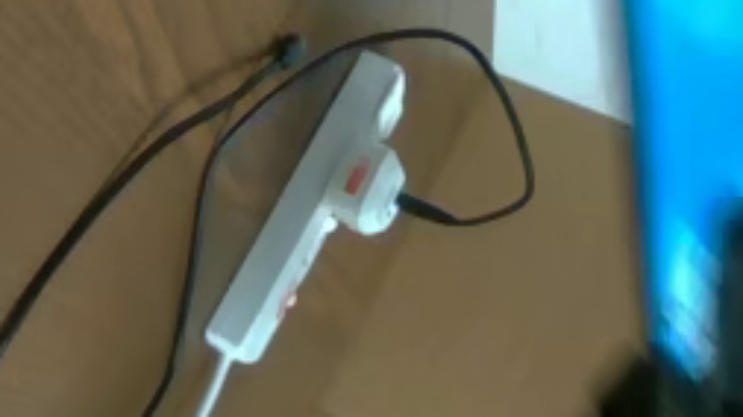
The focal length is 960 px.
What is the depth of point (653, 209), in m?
0.255
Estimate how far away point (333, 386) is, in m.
0.967
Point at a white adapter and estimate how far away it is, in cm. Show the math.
Position in the image: (350, 174)
Edge pixels: (250, 361), (404, 87)
Size in the image = sqrt((404 - 250)^2 + (361 - 87)^2) = 314 px
Real size ≈ 19.5 cm
Distance = focal length * real size / size in the image = 960 * 19.5 / 314 = 59.6 cm
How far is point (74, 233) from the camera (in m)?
0.375
